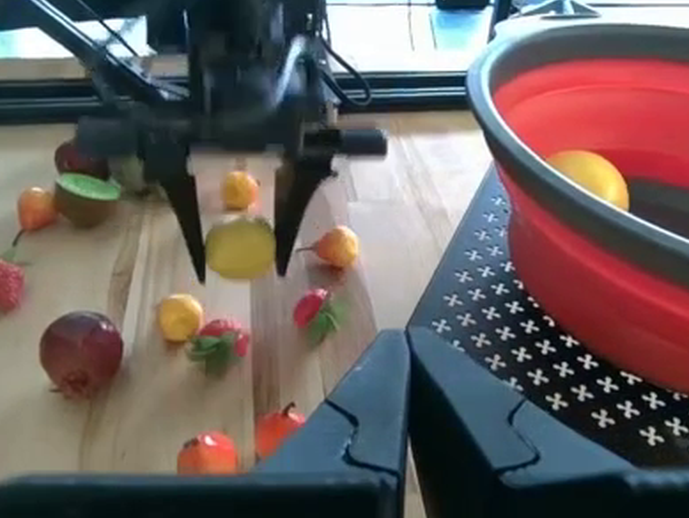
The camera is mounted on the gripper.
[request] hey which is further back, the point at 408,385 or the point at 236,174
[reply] The point at 236,174.
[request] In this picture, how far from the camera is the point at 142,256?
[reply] Approx. 45.7 cm.
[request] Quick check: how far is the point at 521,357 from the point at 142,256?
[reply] Approx. 33.5 cm.
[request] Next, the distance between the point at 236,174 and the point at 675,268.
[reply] Approx. 41.1 cm.
